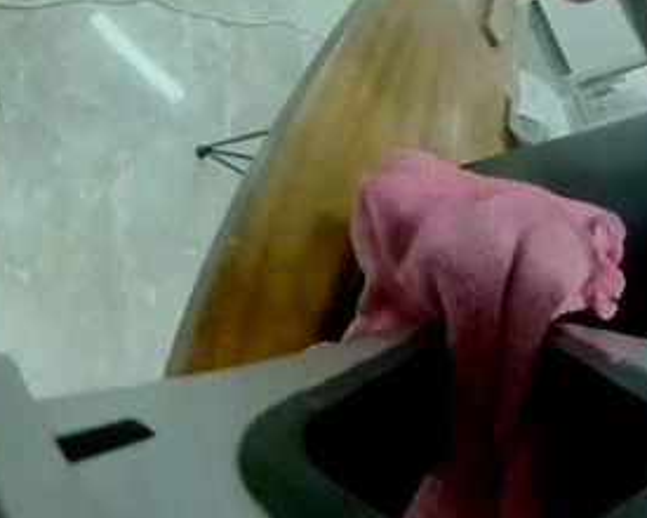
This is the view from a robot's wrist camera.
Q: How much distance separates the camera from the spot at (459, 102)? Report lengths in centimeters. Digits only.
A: 35.1
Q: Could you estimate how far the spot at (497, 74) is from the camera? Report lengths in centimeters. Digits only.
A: 44.5
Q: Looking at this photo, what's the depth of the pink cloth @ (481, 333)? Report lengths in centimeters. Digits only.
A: 9.4
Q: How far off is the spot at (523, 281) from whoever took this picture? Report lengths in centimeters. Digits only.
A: 8.7
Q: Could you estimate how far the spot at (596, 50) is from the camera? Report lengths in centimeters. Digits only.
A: 218.7
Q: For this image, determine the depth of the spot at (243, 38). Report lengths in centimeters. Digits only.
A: 104.7
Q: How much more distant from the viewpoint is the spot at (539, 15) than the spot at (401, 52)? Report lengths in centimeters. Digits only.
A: 190.4
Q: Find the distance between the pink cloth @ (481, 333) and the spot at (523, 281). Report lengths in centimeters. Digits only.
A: 1.9
